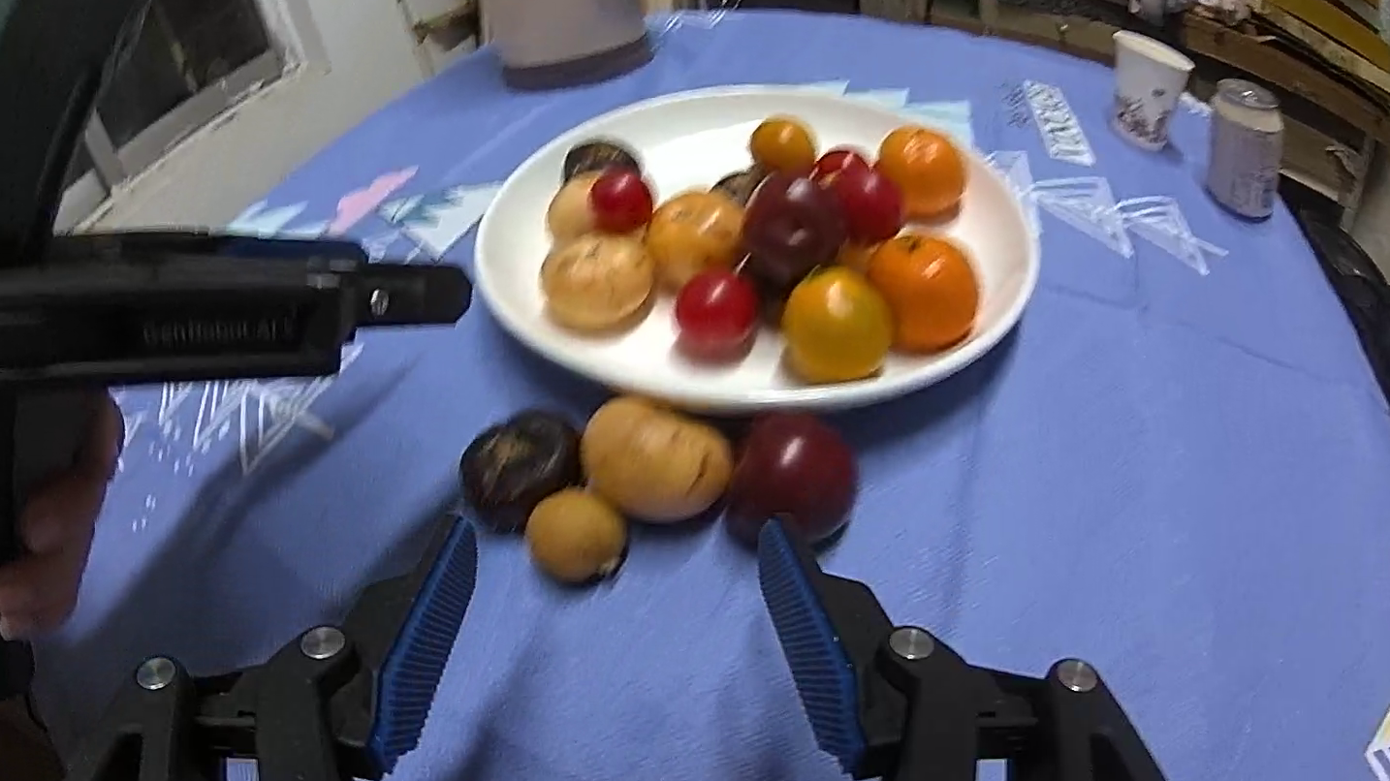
Of the two ends of the x-interval covering the dark wrinkled fruit at pixel (519, 460) and the dark red fruit at pixel (794, 469), which, left or right, is set by the dark red fruit at pixel (794, 469)?
right

A graduated filter darkens the photo progressively toward its top edge. Which of the red tomato at pixel (718, 303) or the dark red fruit at pixel (794, 469) gets darkened more?
the red tomato

If a reach ended at the dark red fruit at pixel (794, 469) instead of the dark wrinkled fruit at pixel (519, 460), which way must the arm go to fix it, right or left?
left

